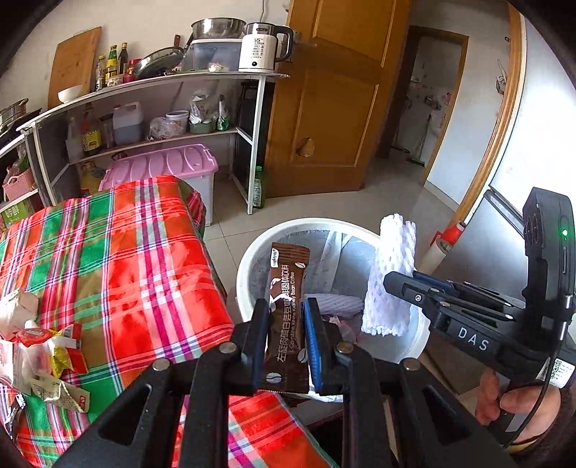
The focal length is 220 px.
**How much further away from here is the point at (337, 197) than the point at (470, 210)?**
62.1 cm

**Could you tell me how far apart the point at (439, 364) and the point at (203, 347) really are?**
87.5 cm

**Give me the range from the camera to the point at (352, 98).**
102.1 cm

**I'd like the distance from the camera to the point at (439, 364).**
60.8 cm

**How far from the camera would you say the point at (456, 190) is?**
175.5 cm

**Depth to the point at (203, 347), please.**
16.9 cm

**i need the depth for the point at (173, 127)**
87.1 cm

